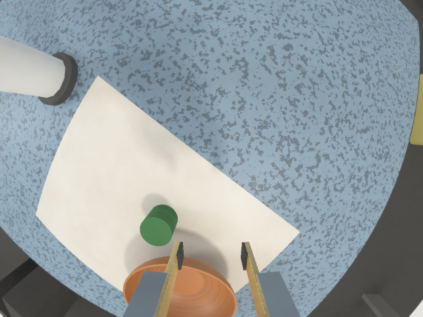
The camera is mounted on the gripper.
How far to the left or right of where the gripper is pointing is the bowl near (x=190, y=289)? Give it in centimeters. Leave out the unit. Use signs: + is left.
+3.8

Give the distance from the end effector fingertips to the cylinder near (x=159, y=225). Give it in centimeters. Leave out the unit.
10.0

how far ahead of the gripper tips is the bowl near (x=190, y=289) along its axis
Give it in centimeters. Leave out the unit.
11.7

